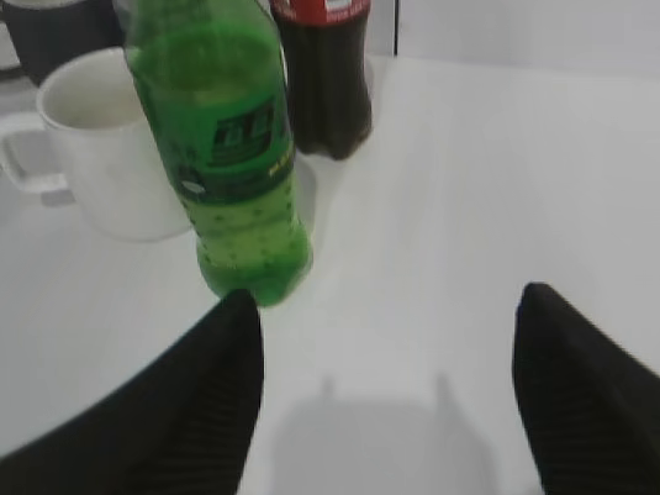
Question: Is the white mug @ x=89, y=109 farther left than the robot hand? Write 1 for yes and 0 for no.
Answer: 1

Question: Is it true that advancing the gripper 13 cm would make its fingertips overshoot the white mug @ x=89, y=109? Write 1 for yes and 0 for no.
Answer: 0

